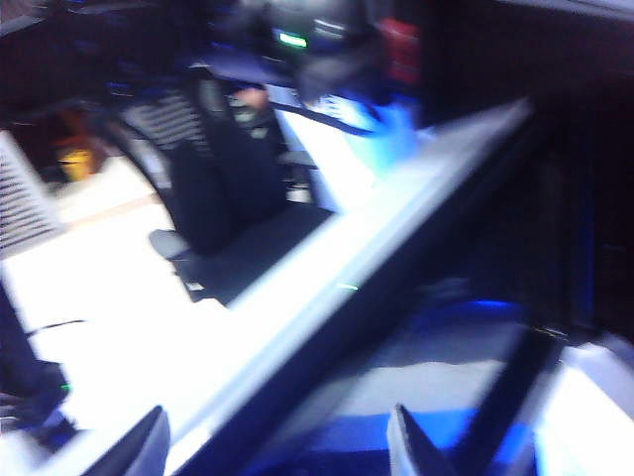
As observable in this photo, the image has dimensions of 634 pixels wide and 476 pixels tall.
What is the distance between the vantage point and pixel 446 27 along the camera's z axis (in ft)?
0.53

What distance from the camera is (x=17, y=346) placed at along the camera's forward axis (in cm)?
42.9

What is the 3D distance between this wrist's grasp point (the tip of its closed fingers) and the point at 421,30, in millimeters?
133

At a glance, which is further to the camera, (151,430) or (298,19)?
(298,19)

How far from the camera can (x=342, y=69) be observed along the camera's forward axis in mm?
147

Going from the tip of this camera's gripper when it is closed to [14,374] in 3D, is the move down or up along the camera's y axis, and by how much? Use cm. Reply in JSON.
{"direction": "down", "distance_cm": 9.7}

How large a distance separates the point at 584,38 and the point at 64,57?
0.816ft

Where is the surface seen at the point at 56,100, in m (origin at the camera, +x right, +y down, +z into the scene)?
(-0.153, -0.078, 0.260)

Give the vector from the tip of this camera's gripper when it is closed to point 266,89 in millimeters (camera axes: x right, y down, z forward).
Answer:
(-20, -113, 137)

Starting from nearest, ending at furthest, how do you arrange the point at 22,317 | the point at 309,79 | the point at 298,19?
the point at 309,79 → the point at 298,19 → the point at 22,317

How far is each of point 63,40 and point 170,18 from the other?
0.211ft

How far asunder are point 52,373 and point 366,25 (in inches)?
18.72

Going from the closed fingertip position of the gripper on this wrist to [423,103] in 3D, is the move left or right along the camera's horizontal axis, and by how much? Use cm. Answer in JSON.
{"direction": "right", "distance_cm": 4.7}

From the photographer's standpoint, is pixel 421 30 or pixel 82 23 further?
pixel 82 23

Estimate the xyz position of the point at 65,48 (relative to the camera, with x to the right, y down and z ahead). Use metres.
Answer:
(-0.138, -0.101, 0.242)

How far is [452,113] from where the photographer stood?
17.8 centimetres

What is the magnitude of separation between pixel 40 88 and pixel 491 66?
24.2 centimetres

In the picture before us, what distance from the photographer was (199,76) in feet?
0.80

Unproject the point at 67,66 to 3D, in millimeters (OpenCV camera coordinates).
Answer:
(-140, -93, 248)

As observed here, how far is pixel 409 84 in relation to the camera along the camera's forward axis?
0.17m

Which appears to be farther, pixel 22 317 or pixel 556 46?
pixel 22 317

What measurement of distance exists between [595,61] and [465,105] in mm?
45

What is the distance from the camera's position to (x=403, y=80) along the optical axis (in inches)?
6.66

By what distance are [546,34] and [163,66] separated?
179 millimetres

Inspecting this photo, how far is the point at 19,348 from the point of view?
0.43 metres

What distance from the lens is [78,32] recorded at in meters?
0.23

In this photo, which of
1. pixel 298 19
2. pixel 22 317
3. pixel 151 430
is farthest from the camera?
pixel 22 317
